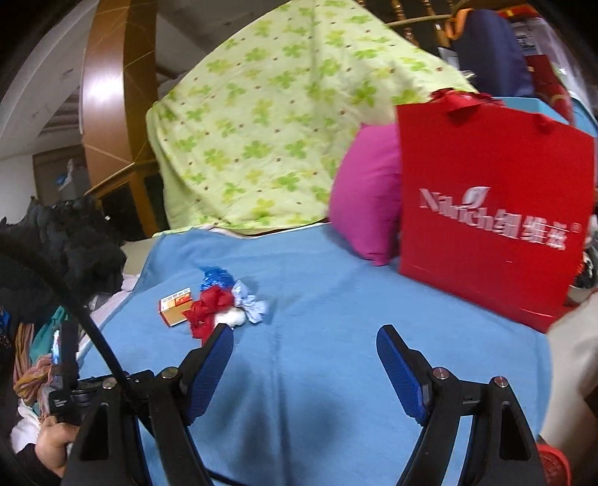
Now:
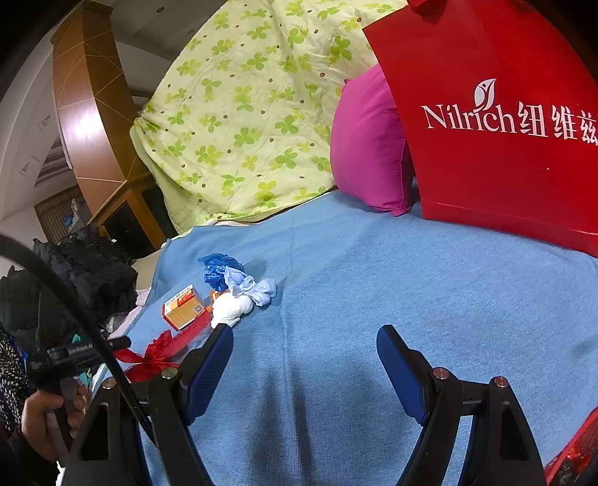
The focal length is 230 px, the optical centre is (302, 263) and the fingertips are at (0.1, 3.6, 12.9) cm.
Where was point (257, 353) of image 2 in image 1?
[247, 364]
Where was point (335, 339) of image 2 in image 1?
[316, 361]
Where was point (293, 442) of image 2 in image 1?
[278, 448]
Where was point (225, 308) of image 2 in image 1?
[221, 317]
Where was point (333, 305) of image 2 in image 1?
[316, 333]
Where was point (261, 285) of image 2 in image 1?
[258, 305]
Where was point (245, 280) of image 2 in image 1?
[246, 299]
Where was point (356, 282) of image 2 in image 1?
[335, 317]
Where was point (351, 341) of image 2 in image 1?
[329, 365]
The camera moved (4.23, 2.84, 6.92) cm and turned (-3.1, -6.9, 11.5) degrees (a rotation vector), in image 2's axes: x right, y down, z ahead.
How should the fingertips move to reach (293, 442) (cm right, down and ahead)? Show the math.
In image 1: (278, 448)
Lens distortion: too large to triangulate
Estimated depth ≈ 14.9 cm
Right of the camera ≈ -0.8 cm
Down from the camera ≈ 14.9 cm
From the fingertips = (right, down, depth) - fingertips = (-0.8, 14.9, 14.9) - (0.1, 3.6, 12.9) = (-0.9, 11.3, 2.0) cm
Between the fingers? no
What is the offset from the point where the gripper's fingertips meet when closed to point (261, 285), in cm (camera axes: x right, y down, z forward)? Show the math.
In image 1: (258, 305)
Lens distortion: small
Without the rotation = (258, 305) rotated by (3.1, 6.9, -11.5) degrees = (294, 297)
Parallax in x = 294 - 261 = 33 px
Pixels from centre = 294 - 302 = -8 px
Depth = (focal length × move right - pixels from centre × move ahead) / parallax = (230 × 4.23 - (-8) × 6.92) / 33 = (972.9 - (-55.36)) / 33 = 1028.26 / 33 = 31.2 cm
Right of the camera = (x - centre x) × depth / focal length = (261 - 302) × 31.2 / 230 = -5.6 cm
Down from the camera = (y - centre y) × depth / focal length = (285 - 263) × 31.2 / 230 = 3.0 cm
From the fingertips = (right, down, depth) - fingertips = (-5.6, 3.0, 31.2) - (0.1, 3.6, 12.9) = (-5.7, -0.6, 18.3) cm
Between the fingers? no
